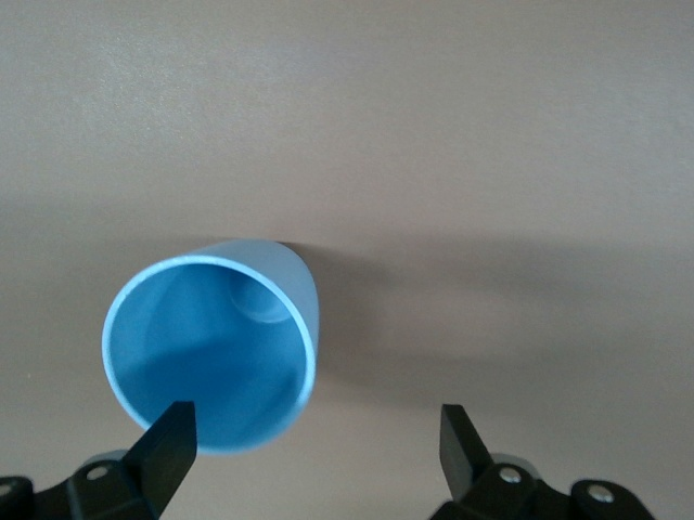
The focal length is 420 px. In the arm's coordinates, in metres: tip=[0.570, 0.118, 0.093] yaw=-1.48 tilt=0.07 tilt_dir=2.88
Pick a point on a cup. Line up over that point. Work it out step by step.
Cup: at (211, 343)
Spot straight below the gripper: (334, 328)
Error right in the picture ≈ -0.064 m
Error up in the picture ≈ 0.006 m (measured parallel to the ground, though from here the point appears below the landing spot)
Picture right, in the arm's axes = (cos(yaw), sin(yaw)) = (cos(-1.48), sin(-1.48)) = (0.091, -0.996)
Picture up, in the arm's axes = (-sin(yaw), cos(yaw)) = (0.996, 0.091)
Move = error right × picture right + error up × picture up = -0.064 × (0.091, -0.996) + 0.006 × (0.996, 0.091) = (0.000, 0.064) m
Goal = tip + move = (0.570, 0.118) + (0.000, 0.064) = (0.570, 0.182) m
Distance to move = √(0.000² + 0.064²) = 0.064 m
Lined up to begin with (within 0.02 m)? 0.064 ≥ 0.02, so no
